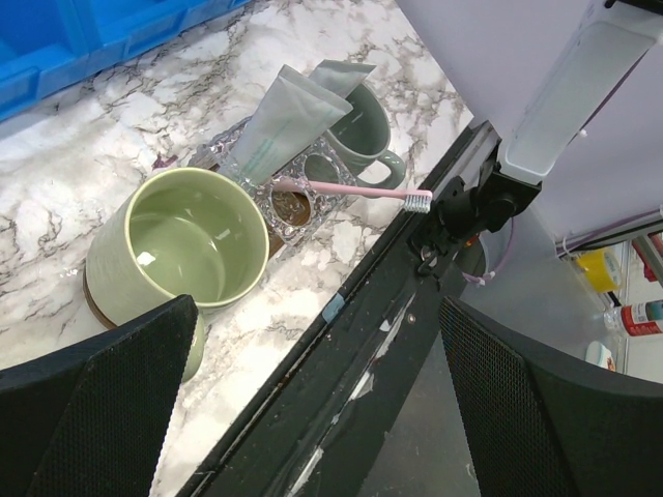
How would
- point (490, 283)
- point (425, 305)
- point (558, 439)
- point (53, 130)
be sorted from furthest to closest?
point (490, 283), point (425, 305), point (53, 130), point (558, 439)

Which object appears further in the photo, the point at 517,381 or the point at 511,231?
the point at 511,231

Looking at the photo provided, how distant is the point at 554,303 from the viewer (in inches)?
29.35

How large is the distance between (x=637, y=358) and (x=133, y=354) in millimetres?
1053

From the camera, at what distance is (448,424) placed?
486 millimetres

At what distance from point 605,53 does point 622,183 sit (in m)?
0.462

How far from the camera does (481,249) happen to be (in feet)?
2.138

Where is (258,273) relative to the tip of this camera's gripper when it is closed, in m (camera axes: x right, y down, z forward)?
(-0.042, -0.006, 0.113)

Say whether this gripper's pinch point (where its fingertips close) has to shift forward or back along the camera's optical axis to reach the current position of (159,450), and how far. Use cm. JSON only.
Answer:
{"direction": "back", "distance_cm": 2.8}

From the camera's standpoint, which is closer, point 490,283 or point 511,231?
point 490,283

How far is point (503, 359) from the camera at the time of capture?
0.095 meters

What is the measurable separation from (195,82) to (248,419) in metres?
0.333

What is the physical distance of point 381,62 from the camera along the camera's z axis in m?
0.641

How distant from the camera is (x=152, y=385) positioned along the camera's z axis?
0.381 feet

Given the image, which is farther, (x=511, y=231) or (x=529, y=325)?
(x=511, y=231)

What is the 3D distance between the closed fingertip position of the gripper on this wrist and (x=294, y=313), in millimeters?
261

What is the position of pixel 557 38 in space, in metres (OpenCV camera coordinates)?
(0.366, -0.353, 0.659)

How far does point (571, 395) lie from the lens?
6.8cm

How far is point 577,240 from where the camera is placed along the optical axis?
80.4cm

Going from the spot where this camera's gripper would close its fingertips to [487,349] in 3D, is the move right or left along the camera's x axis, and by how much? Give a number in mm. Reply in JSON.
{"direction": "right", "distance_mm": 46}

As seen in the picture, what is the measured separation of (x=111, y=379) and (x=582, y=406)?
9.8 centimetres

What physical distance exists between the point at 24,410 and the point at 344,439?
1.197ft

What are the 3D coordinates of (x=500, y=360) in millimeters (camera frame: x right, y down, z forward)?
(40, 26, 97)

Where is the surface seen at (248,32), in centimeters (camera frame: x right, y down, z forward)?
(-10.4, -26.5, 48.3)

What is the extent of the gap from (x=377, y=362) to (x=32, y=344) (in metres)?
0.314

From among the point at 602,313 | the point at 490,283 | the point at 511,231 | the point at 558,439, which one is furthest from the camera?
the point at 602,313

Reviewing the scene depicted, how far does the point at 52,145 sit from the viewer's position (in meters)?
0.316
